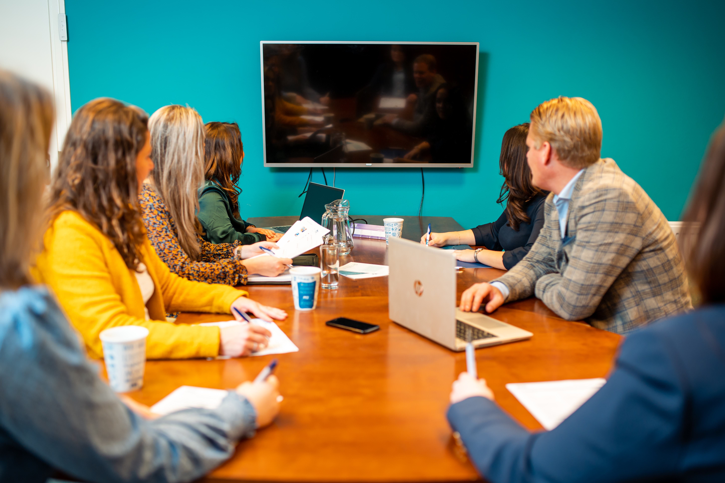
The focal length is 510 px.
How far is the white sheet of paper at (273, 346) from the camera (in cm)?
121.1
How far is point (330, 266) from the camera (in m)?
1.675
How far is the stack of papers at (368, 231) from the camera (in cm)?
268.9
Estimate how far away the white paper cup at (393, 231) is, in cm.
242.8
